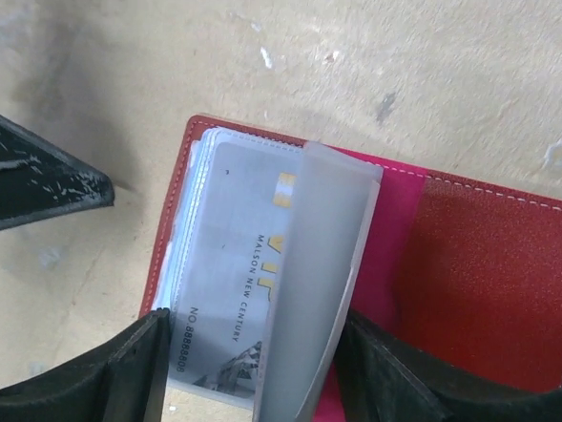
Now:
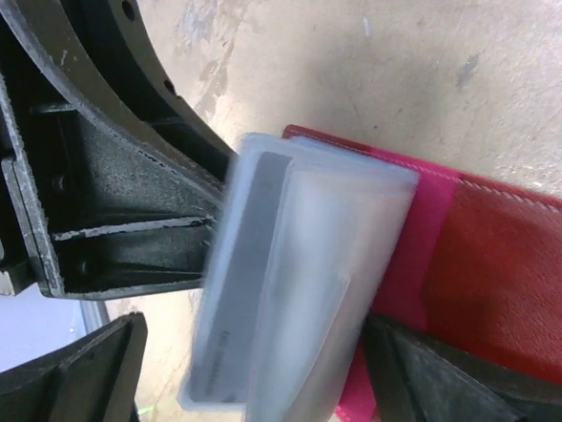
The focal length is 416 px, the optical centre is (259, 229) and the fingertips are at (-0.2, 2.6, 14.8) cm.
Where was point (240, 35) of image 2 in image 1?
[79, 51]
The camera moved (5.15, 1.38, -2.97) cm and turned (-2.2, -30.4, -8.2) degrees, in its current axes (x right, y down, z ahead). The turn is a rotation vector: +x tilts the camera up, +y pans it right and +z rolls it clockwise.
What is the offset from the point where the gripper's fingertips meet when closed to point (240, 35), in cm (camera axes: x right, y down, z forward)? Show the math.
Same point in image 1: (79, 51)
Lens distortion: small
Without the rotation = (79, 51) rotated by (2.2, 30.4, 8.2) degrees = (335, 36)
Parallax in x = 335 - 240 = 95 px
Pixels from centre = 335 - 259 = 76 px
Depth = (focal length × move right - pixels from centre × move ahead) / parallax = (416 × 5.15 - 76 × (-2.97)) / 95 = (2142.4 - (-225.72)) / 95 = 2368.12 / 95 = 24.9 cm
Right of the camera = (x - centre x) × depth / focal length = (240 - 259) × 24.9 / 416 = -1.1 cm
Down from the camera = (y - centre y) × depth / focal length = (35 - 229) × 24.9 / 416 = -11.6 cm
From the fingertips = (right, down, depth) - fingertips = (-1.1, -11.6, 24.9) - (-0.2, 2.6, 14.8) = (-0.9, -14.2, 10.1) cm
Would the fingertips close on that exact spot? no
